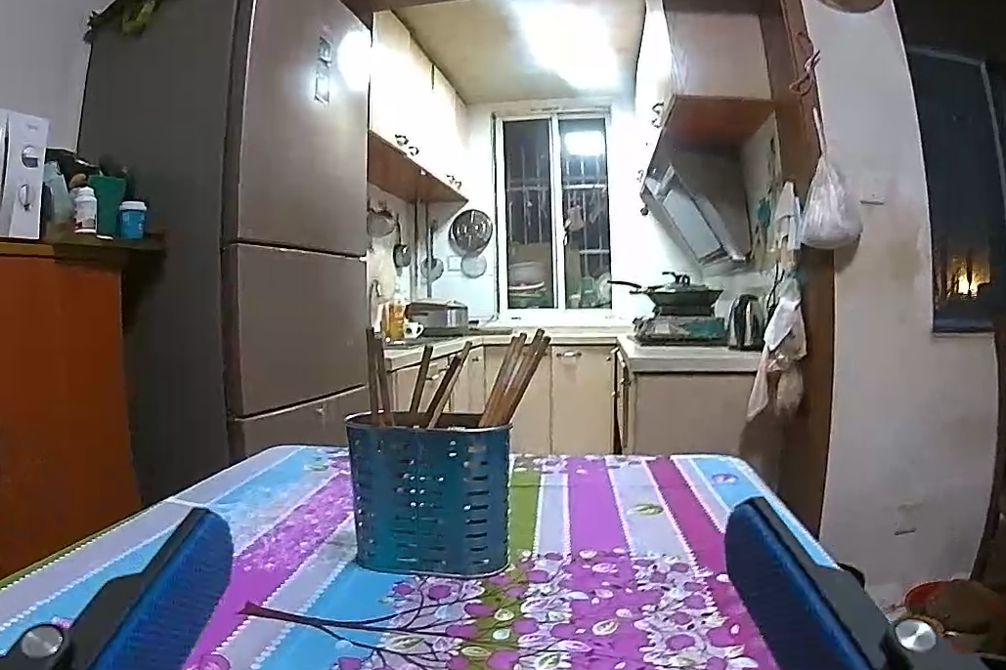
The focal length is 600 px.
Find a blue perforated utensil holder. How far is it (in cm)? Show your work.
Location: (433, 506)
Edge pixels: (354, 496), (506, 496)
Span in the image = 506 - 354 = 152 px
Real span: about 14.0 cm
Depth = focal length * real span / span in the image = 600 * 14.0 / 152 = 55.3 cm
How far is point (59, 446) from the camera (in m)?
0.907
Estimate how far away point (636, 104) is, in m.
3.240
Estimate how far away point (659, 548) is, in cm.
56.1
